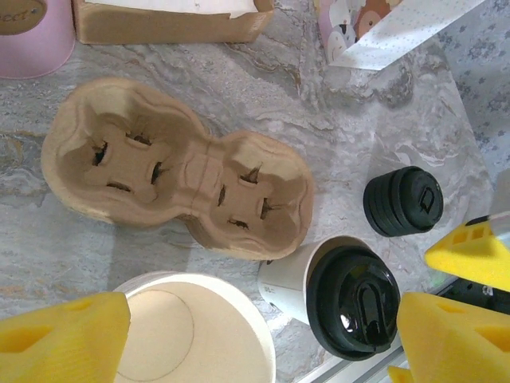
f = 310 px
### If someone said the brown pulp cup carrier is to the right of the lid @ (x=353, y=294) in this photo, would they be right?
no

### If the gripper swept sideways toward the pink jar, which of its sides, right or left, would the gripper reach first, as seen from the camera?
right

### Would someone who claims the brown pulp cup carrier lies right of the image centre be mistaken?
yes

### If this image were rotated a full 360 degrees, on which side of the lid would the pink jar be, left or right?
left

